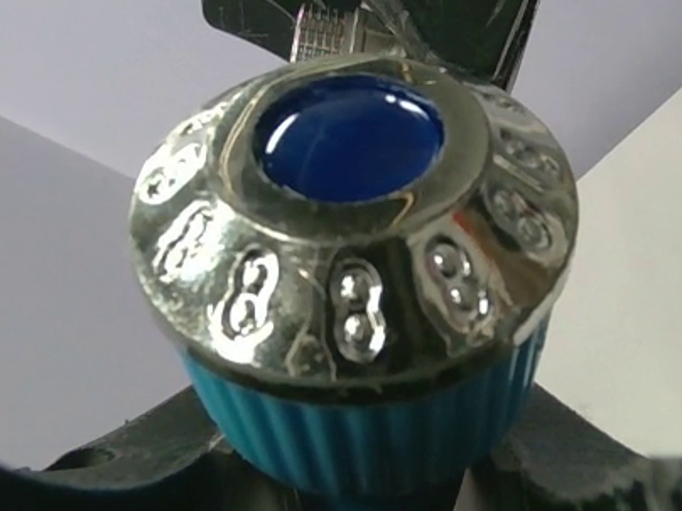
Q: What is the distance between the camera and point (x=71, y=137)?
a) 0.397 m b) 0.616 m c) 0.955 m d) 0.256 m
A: c
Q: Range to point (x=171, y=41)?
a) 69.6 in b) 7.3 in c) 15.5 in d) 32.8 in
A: d
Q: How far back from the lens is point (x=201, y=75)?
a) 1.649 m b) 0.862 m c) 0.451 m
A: b
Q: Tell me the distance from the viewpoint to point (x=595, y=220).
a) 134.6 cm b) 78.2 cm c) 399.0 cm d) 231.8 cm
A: b
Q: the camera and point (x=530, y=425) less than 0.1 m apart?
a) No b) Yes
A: b
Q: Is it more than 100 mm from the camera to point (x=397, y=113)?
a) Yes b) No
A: b
